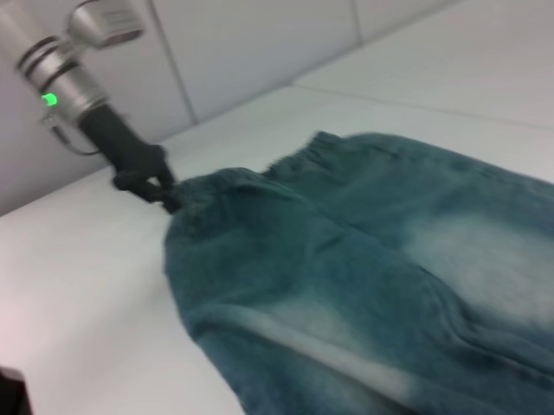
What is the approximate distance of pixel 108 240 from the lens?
2.124 ft

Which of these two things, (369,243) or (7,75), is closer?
(369,243)

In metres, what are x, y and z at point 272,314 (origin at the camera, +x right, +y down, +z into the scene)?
(-0.008, 0.081, 0.401)

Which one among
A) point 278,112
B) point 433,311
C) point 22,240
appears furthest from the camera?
point 278,112

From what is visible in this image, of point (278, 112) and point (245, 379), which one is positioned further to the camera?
point (278, 112)

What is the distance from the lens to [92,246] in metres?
0.646

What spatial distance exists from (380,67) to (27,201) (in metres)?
0.641

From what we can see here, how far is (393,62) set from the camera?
93.7 cm

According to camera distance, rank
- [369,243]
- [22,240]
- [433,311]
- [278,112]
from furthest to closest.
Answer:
[278,112], [22,240], [369,243], [433,311]

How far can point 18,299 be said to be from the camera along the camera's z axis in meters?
0.586

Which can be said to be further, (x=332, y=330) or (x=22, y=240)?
(x=22, y=240)

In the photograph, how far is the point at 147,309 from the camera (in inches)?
19.53

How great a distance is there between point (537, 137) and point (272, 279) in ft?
1.067

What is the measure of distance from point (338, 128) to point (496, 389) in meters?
0.508

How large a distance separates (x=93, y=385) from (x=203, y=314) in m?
0.107

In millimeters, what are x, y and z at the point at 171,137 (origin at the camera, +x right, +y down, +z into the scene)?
(-198, -129, 941)

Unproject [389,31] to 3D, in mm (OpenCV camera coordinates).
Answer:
(225, -373, 1107)

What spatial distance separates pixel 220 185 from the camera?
607 millimetres

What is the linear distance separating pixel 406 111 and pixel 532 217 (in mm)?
327

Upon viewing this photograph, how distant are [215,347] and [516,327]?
0.697 feet

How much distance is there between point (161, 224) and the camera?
64.3cm

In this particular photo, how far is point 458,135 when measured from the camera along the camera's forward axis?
616mm

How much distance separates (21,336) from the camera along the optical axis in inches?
20.45
